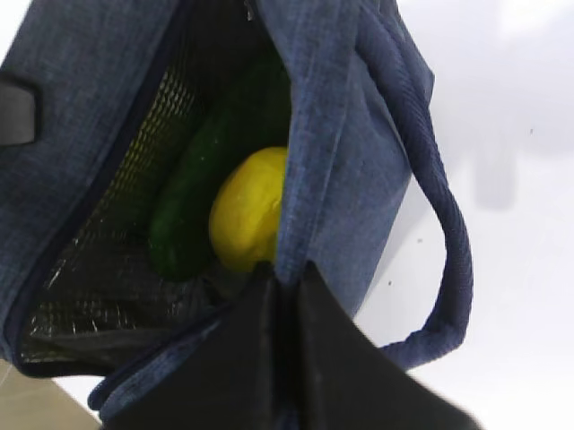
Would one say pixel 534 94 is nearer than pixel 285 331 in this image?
No

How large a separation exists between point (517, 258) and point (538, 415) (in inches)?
3.52

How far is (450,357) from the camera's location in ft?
0.894

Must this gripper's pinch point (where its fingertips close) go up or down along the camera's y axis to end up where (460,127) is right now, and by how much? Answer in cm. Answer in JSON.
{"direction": "up", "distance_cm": 7.5}

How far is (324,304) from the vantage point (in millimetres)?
92

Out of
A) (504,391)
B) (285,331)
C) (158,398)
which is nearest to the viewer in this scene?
(158,398)

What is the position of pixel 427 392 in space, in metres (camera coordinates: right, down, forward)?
(0.020, 0.027, 0.063)

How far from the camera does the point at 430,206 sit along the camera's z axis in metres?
0.297

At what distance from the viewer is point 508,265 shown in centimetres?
27.5

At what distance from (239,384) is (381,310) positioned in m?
0.240

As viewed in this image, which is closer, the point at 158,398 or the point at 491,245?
the point at 158,398

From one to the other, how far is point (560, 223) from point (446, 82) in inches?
4.72

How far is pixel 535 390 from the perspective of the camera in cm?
25.5

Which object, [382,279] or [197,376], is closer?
[197,376]

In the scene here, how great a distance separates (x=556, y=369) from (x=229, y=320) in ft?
0.810

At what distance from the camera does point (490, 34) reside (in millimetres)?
314

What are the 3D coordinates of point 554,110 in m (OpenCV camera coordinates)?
(0.173, -0.058, 0.289)

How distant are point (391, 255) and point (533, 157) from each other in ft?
0.362

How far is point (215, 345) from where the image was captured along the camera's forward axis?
0.078m

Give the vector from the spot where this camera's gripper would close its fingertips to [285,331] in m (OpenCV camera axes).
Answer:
(0.000, 0.006, -0.017)

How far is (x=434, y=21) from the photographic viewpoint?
32.8 centimetres

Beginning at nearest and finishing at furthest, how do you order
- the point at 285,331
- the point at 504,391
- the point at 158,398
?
the point at 158,398 < the point at 285,331 < the point at 504,391

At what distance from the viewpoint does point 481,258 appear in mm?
281

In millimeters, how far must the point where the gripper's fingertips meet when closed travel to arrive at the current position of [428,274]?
191

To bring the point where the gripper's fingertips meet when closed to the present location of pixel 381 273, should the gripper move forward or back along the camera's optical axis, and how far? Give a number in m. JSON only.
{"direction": "forward", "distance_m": 0.175}

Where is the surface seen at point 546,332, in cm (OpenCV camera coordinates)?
(15.1, 7.9, 26.0)
